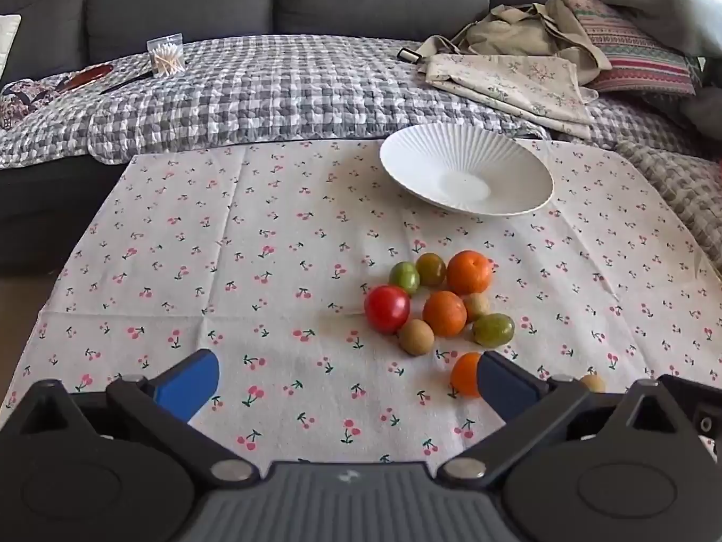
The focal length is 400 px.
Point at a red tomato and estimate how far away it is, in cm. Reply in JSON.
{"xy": [386, 305], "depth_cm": 30.6}
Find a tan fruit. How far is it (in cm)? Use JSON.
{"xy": [416, 338], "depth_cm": 29.5}
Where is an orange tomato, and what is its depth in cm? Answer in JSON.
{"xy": [469, 273], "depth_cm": 33.0}
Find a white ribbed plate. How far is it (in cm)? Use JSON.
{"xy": [458, 167], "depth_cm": 49.6}
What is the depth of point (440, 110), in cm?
56.3
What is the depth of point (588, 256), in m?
0.386
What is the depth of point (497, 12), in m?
0.796
